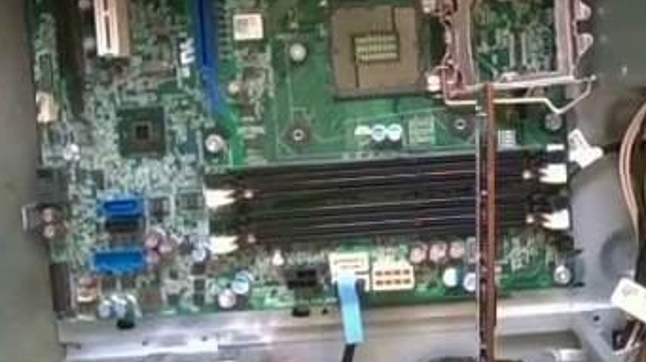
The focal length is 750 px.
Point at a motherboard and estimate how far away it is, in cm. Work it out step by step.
Position in the image: (271, 12)
Endpoints: (32, 59), (575, 38)
Apparent size = √((575 - 32)² + (59 - 38)²) = 543 px
Actual size ≈ 24.6 cm
Distance from the camera = focal length × actual size / apparent size = 750 × 24.6 / 543 = 34.0 cm
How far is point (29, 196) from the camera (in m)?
0.336
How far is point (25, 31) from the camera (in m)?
0.342
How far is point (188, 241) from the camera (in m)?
0.348
